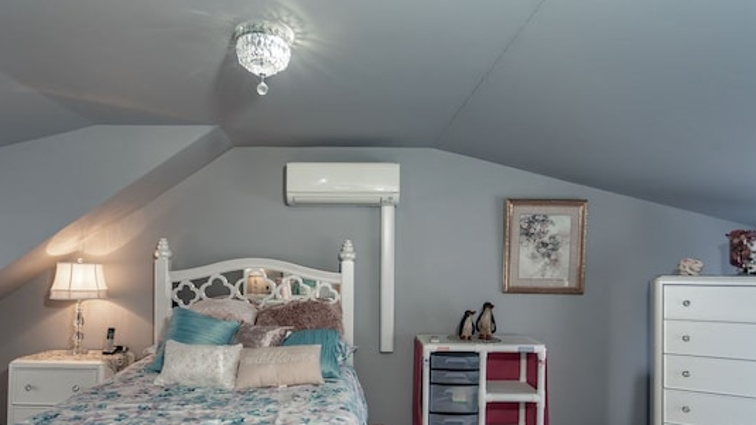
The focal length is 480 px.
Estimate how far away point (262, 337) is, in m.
2.861
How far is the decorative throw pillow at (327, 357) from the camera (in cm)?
280.3
